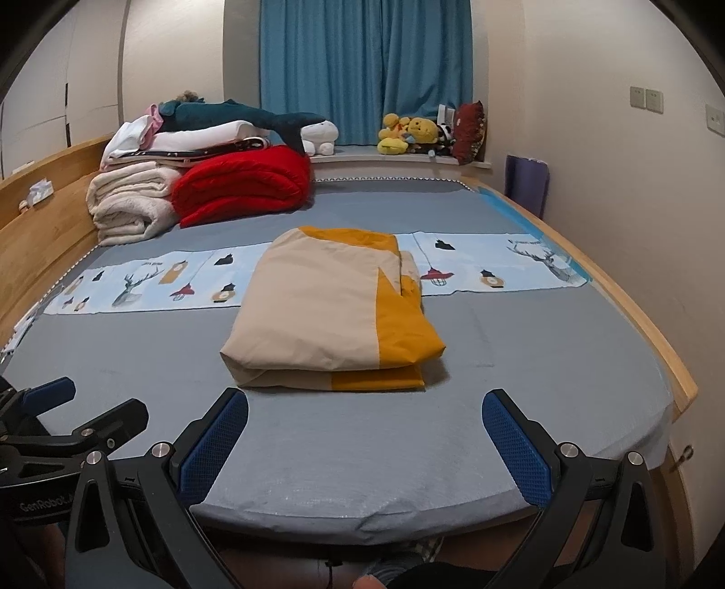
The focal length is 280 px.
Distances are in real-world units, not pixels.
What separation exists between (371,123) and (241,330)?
2004mm

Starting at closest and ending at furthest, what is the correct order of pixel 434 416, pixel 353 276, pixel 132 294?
pixel 434 416
pixel 353 276
pixel 132 294

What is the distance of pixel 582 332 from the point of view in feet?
1.423

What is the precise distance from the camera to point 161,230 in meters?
0.952

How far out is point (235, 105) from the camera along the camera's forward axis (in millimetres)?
925

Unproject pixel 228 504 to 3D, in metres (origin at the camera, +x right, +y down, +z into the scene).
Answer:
(-0.153, 0.224, 0.232)

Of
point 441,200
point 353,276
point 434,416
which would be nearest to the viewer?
point 434,416

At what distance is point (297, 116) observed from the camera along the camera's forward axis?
955 mm

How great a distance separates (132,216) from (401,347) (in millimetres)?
1283

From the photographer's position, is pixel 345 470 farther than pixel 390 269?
No

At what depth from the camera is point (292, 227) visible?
88.2 centimetres

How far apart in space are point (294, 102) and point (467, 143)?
1329mm

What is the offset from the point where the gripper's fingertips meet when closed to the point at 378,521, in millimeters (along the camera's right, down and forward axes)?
(15, 190, 103)

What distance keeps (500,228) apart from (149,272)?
1168 millimetres

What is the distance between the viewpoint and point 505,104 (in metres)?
1.109

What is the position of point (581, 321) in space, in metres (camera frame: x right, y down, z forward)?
(0.463, 0.029, 0.462)

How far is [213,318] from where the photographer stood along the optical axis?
51.3 centimetres

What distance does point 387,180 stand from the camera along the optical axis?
1.392 m

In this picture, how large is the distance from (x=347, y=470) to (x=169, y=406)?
0.938ft

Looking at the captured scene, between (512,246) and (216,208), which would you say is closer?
(512,246)

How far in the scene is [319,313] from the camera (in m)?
0.393

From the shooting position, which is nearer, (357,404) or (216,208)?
(357,404)

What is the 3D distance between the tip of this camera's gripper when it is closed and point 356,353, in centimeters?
21.9

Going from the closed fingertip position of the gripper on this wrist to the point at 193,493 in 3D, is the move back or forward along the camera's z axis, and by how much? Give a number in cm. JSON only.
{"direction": "back", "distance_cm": 6.5}

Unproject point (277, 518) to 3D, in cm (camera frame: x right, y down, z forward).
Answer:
(-9.4, 23.1, 23.1)

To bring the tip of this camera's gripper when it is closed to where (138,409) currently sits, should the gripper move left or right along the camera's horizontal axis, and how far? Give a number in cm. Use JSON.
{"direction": "left", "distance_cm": 12.6}

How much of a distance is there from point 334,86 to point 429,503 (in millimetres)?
2318
